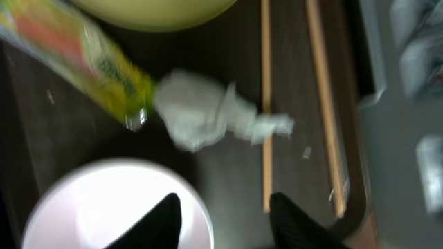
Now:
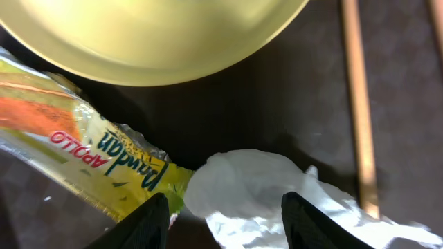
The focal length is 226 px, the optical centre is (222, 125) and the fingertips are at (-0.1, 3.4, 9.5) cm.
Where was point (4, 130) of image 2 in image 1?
[30, 38]
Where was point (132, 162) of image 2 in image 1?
[119, 77]
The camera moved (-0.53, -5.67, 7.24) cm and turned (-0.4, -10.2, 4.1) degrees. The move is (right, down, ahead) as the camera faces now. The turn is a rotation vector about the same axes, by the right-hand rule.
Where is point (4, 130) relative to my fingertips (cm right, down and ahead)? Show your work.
In image 1: (30, 38)
Lens distortion: small
Without the rotation = (30, 38) rotated by (0.4, 10.2, -4.1) degrees = (86, 58)
Parallax in x = 86 - 4 = 82 px
Pixels from centre = 86 - 222 = -136 px
Depth = (focal length · move right - pixels from centre · move ahead) / parallax = (226 · (-0.53) - (-136) · 7.24) / 82 = (-119.78 - (-984.64)) / 82 = 864.86 / 82 = 10.5 cm
Right of the camera ≈ -10.3 cm
Down from the camera ≈ 0.3 cm
Offset = (right, down, depth) - fingertips = (-10.3, 0.3, 10.5) - (-0.1, 3.4, 9.5) = (-10.2, -3.1, 1.0) cm
Between the fingers? no
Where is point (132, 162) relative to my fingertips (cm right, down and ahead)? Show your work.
In image 1: (119, 77)
Lens distortion: small
Without the rotation = (119, 77) rotated by (0.4, 10.2, -4.1) degrees = (161, 84)
Parallax in y = 84 - 162 = -78 px
Pixels from centre = 84 - 125 = -41 px
Depth = (focal length · move down - pixels from centre · move ahead) / parallax = (226 · (-5.67) - (-41) · 7.24) / (-78) = (-1281.42 - (-296.84)) / (-78) = -984.58 / (-78) = 12.6 cm
Right of the camera = (x - centre x) · depth / focal length = (132 - 222) · 12.6 / 226 = -5.0 cm
Down from the camera = (y - centre y) · depth / focal length = (162 - 125) · 12.6 / 226 = 2.1 cm
Offset = (right, down, depth) - fingertips = (-5.0, 2.1, 12.6) - (-0.1, 3.4, 9.5) = (-4.9, -1.3, 3.1) cm
Between the fingers? no
